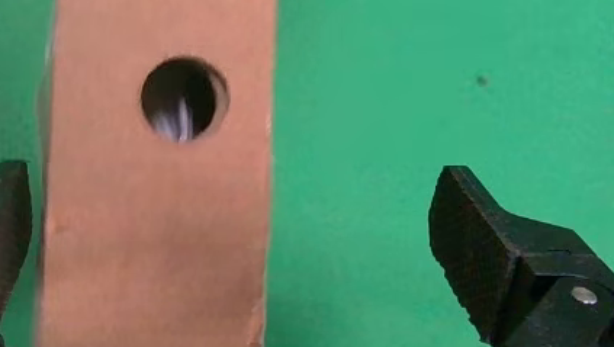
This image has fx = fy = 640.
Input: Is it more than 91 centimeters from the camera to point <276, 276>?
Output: No
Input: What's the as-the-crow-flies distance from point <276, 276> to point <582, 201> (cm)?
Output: About 21.8 centimeters
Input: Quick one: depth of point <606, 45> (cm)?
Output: About 47.4 centimeters
